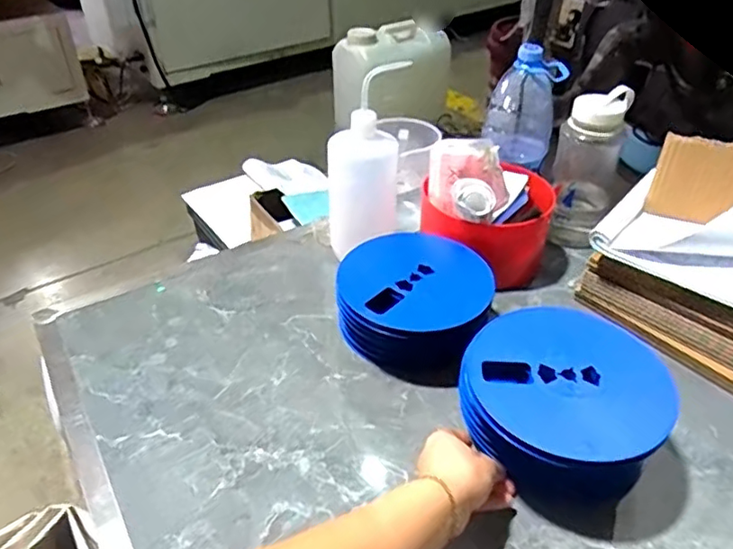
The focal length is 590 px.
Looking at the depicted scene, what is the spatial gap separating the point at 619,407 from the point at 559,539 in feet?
0.420

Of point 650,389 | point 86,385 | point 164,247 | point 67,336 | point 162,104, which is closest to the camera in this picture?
point 650,389

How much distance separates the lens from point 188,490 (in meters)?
0.543

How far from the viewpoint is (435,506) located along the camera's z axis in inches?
16.51

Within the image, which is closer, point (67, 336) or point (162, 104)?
point (67, 336)

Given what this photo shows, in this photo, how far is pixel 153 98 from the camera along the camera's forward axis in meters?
2.307

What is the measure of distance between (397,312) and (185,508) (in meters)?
0.278

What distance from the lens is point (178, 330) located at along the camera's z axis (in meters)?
0.717

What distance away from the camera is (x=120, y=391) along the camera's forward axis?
635 millimetres

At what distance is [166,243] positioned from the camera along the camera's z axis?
162.0 cm

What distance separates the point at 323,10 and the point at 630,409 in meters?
2.421

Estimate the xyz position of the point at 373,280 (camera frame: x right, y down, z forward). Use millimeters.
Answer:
(8, 7, 658)

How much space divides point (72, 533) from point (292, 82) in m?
2.202

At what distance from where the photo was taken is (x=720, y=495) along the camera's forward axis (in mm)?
550

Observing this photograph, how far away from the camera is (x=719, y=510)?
21.21 inches

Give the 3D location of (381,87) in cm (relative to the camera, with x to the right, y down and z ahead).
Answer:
(4.3, -54.3, 172.2)

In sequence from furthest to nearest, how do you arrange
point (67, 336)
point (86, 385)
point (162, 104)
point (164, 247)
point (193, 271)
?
point (162, 104) → point (164, 247) → point (193, 271) → point (67, 336) → point (86, 385)

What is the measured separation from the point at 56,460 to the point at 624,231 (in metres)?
1.061

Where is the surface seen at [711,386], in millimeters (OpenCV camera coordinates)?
(378, 123, 649)

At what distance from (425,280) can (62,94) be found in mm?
1974

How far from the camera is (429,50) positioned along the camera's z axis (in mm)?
1793

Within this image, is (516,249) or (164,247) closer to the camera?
(516,249)

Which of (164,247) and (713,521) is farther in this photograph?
(164,247)
